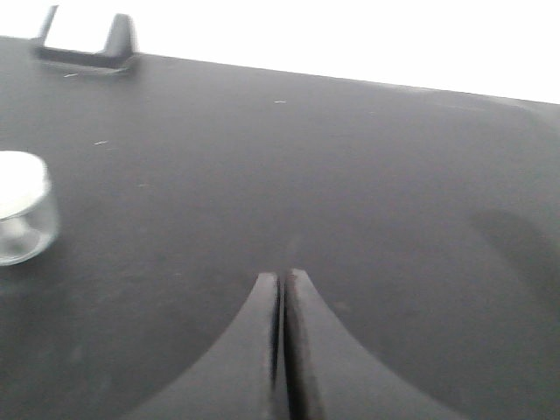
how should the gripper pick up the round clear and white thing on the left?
close on its sides gently and don't squeeze too hard, since it might be breakable.
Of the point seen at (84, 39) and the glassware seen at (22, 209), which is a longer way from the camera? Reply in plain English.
Depth comparison of the point seen at (84, 39) and the glassware seen at (22, 209): the farther is the point seen at (84, 39).
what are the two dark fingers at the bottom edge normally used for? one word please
gripping
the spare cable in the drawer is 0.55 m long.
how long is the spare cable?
the spare cable is 0.55 m long.
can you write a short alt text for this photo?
a gripper's view of a dark, scuffed surface with a clear and white round object at the left edge.
